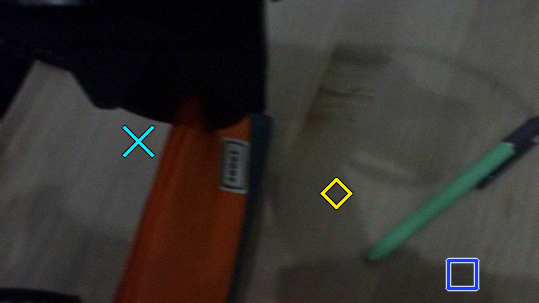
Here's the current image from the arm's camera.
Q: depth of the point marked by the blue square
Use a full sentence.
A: The range from the camera to the point marked by the blue square is 18.9 cm.
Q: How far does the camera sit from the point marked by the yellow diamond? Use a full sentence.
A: From where the picture was taken, the point marked by the yellow diamond is about 22.6 cm away.
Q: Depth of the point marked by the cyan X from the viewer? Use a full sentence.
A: Along the camera's viewing axis, the point marked by the cyan X is 29.8 cm out.
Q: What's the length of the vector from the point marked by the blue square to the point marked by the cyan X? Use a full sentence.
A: distance from the point marked by the blue square to the point marked by the cyan X is roughly 28.2 cm
